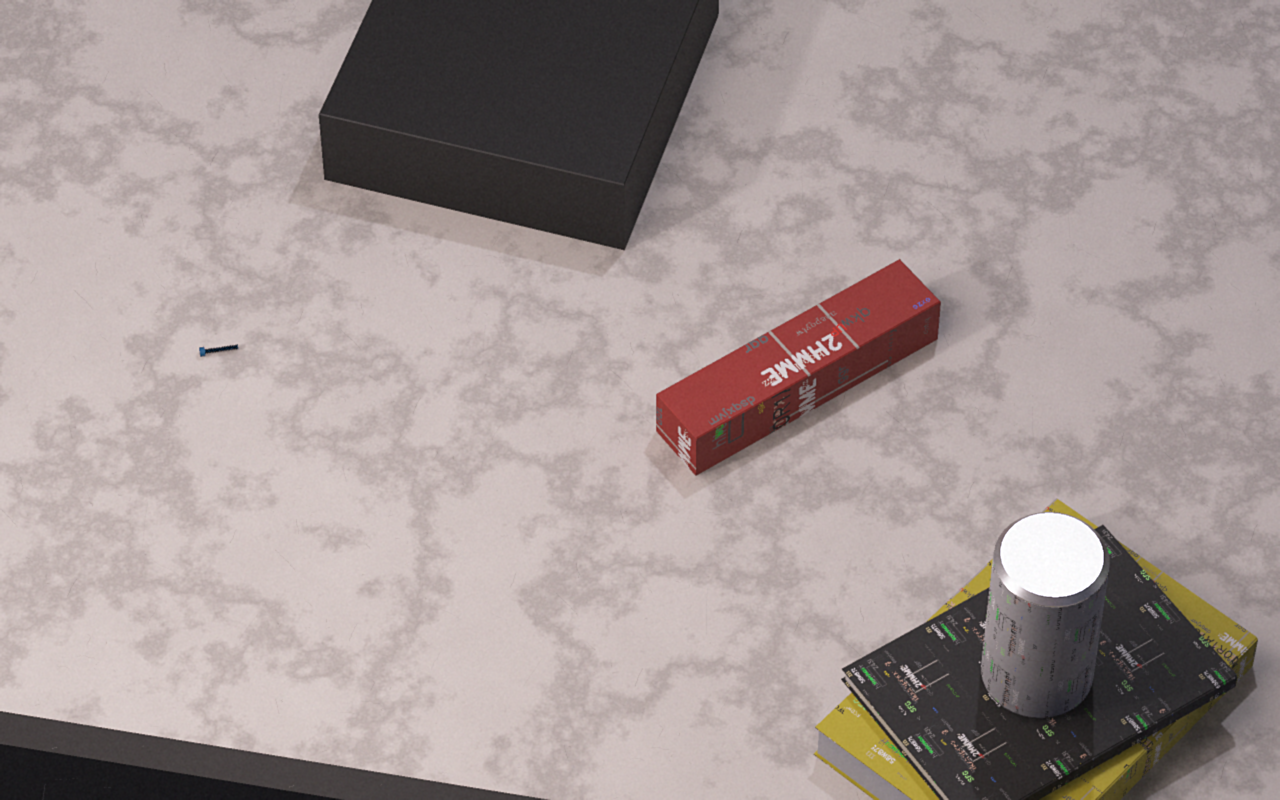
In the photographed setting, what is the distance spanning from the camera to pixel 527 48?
111.75 inches

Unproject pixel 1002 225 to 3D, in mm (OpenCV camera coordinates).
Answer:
(236, -114, 2833)

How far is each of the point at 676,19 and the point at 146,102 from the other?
0.359 meters

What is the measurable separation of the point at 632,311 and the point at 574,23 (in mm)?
204

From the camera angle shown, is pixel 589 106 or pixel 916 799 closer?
pixel 916 799

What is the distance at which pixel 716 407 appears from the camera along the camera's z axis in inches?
105.95

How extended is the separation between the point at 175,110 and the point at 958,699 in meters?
0.704

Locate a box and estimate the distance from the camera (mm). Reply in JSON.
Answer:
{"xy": [797, 367], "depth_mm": 2710}

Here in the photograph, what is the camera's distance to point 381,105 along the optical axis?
9.213 ft

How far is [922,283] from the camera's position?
9.028ft

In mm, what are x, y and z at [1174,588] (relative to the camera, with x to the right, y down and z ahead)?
(322, 113, 2619)

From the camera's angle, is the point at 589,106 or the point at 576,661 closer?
the point at 576,661

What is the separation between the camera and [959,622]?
8.497 ft

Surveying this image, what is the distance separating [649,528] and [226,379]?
29.2 cm

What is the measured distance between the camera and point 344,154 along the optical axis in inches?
111.36

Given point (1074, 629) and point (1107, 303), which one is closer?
point (1074, 629)

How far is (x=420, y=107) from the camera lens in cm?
280.7

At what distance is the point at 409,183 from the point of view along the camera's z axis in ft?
9.290
